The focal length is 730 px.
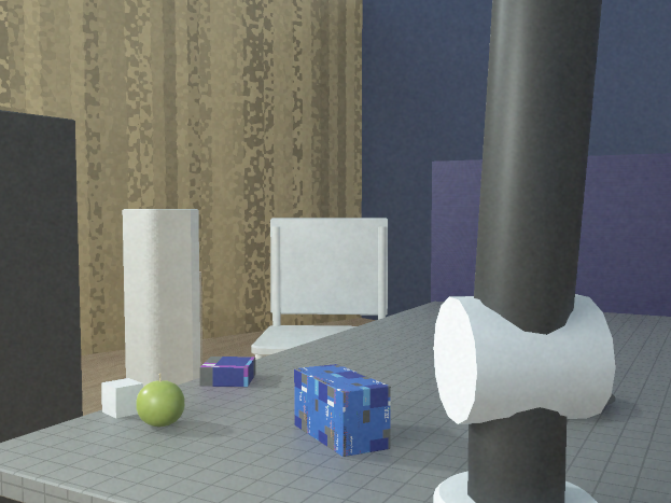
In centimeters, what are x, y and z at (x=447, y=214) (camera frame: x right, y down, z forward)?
(31.5, -10.3, 207.7)

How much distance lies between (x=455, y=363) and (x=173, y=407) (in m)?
0.428

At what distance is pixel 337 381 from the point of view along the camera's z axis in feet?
2.738

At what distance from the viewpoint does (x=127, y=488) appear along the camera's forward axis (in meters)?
0.698

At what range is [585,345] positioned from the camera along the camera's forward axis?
0.557 meters

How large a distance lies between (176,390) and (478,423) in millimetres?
439

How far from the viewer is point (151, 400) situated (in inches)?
34.37

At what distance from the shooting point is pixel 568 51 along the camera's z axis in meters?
0.516

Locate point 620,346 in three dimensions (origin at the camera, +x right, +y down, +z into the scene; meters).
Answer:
(0.553, 0.184, 1.441)

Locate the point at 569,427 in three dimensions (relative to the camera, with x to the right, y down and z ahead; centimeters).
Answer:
(28.8, 21.7, 91.2)

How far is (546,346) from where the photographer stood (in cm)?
55.1

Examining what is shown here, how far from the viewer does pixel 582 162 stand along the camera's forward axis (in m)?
0.544

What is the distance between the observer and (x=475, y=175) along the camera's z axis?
203.4 cm

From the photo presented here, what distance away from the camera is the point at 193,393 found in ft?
3.468

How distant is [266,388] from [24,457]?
39.1cm
